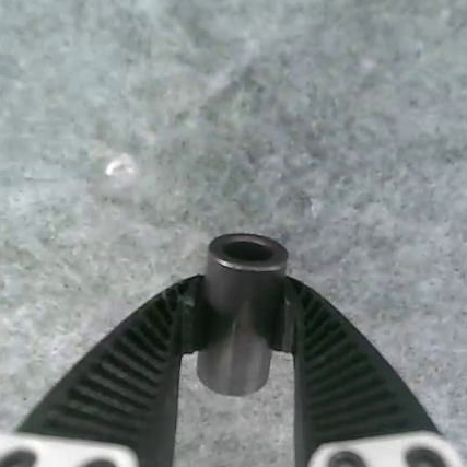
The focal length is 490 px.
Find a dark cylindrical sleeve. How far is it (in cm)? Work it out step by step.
Location: (241, 323)
Endpoints: (237, 394), (250, 234)
Size in the image = sqrt((250 - 237)^2 + (394 - 234)^2) = 161 px
Real size: about 3.9 cm
Distance = focal length * real size / size in the image = 490 * 3.9 / 161 = 11.9 cm
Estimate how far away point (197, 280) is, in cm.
12.3
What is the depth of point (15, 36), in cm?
11.5
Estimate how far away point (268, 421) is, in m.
0.147
